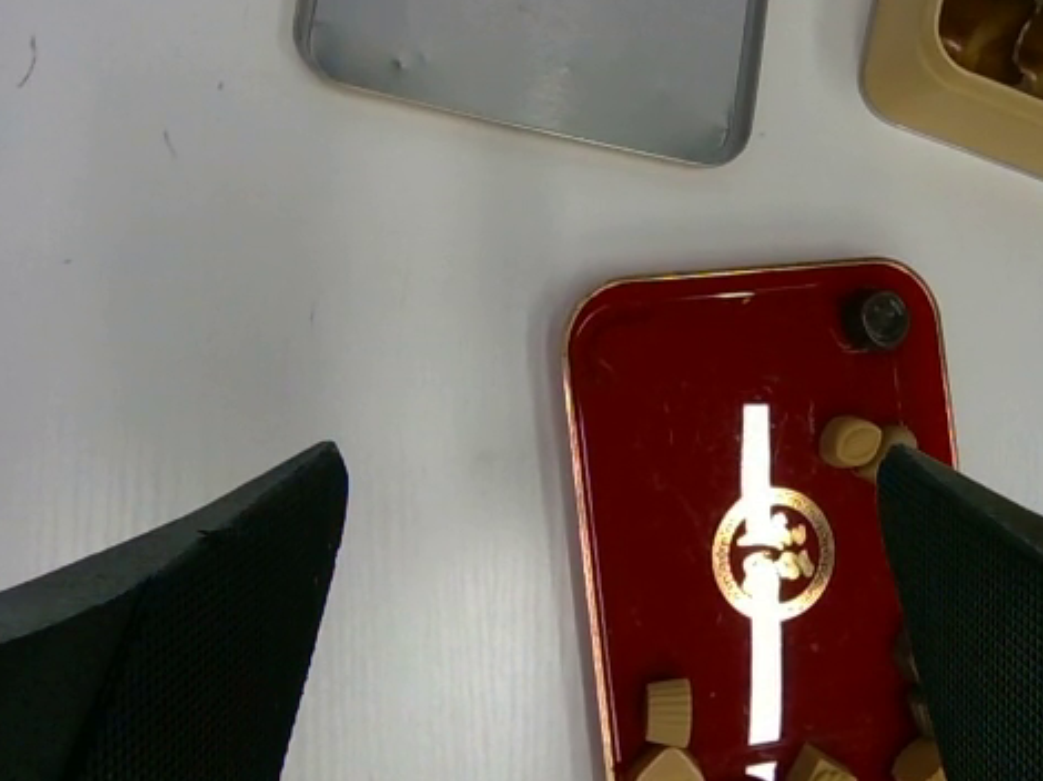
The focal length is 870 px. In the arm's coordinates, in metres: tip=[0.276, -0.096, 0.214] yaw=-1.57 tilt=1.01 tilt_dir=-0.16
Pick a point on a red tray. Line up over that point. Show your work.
Red tray: pixel (675, 360)
Spot straight below the gripper: (487, 465)
Offset right in the picture ≈ 0.076 m
Offset up in the picture ≈ 0.043 m
Picture right, in the arm's axes = (cos(yaw), sin(yaw)) = (cos(-1.57), sin(-1.57)) = (0.001, -1.000)
Picture up, in the arm's axes = (-sin(yaw), cos(yaw)) = (1.000, 0.001)
Move = offset right × picture right + offset up × picture up = 0.076 × (0.001, -1.000) + 0.043 × (1.000, 0.001) = (0.043, -0.076) m
Target = tip + move = (0.276, -0.096) + (0.043, -0.076) = (0.319, -0.172) m
Length of the move = √(0.043² + (-0.076)²) = 0.087 m
Lined up before moving (within 0.02 m)? 0.087 ≥ 0.02, so no
